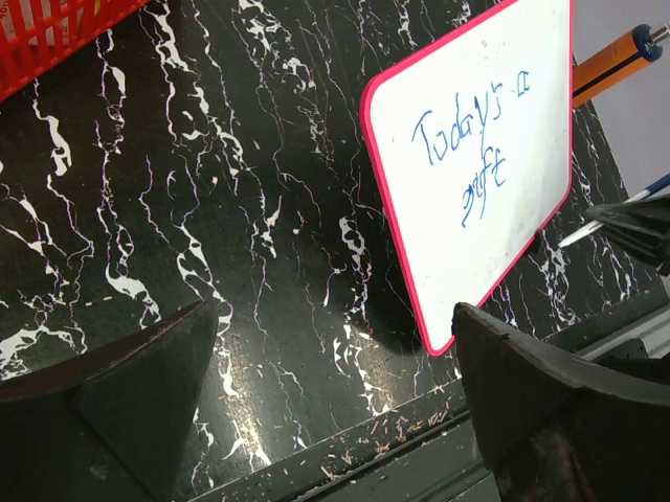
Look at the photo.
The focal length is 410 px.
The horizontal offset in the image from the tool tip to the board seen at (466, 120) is one hundred fourteen millimetres to the right.
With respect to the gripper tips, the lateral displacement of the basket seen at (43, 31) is two hundred nine millimetres to the left.
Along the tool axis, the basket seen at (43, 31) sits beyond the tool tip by two hundred twenty-five millimetres.
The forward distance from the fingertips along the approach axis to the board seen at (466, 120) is two hundred thirty-eight millimetres.
